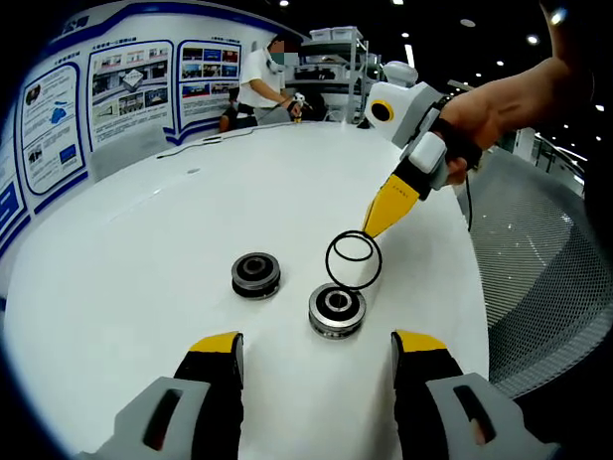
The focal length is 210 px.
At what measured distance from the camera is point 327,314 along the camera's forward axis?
0.134 meters

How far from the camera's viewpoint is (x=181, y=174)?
45.8cm

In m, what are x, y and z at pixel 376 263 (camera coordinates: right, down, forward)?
(0.070, 0.034, 0.203)

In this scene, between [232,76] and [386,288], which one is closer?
[386,288]

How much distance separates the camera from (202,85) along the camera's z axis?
1.775m

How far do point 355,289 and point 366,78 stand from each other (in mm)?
3387

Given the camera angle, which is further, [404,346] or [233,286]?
[233,286]

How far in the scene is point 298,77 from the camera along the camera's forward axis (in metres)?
2.184

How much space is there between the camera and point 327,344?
0.434 feet

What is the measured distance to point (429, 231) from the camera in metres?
0.253

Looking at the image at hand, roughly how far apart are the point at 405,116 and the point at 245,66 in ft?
4.886

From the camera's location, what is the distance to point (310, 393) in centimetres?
10.1

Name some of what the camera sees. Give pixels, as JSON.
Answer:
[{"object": "black rubber ring", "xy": [353, 259]}]

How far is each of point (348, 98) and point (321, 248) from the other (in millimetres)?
2587

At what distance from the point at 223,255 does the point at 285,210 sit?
0.115m

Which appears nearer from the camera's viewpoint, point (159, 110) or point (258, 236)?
point (258, 236)

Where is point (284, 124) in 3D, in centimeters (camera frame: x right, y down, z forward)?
(-15.6, -73.3, 133.4)

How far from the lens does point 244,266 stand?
168 mm
